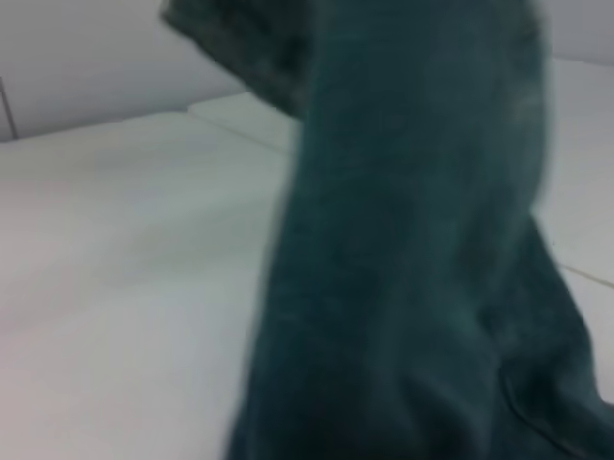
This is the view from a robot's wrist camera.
**depth of the point at column 209, row 93
In m, please. Format: JSON**
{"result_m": 0.760}

**Say whether the point at column 14, row 83 is located less than 0.3 m from the camera that shot this. Format: JSON**
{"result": false}

**At what distance from the camera does the point at column 62, row 43 appear? In m, please. Format: JSON**
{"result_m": 0.629}

**Tell me the distance from the camera to the point at column 42, row 371. In m, please. Format: JSON**
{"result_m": 0.302}

**Tell me the distance from the viewpoint to the point at column 571, row 73. In m, please. Format: JSON**
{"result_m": 0.854}

**What distance separates the point at column 62, row 43 from the point at column 571, row 73? In m, please. Format: JSON**
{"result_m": 0.683}

**What depth does the camera see the point at column 49, row 126 at? In m, please. Format: JSON**
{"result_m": 0.656}

**Range to the point at column 156, row 89? In m, please. Format: JSON**
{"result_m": 0.714}

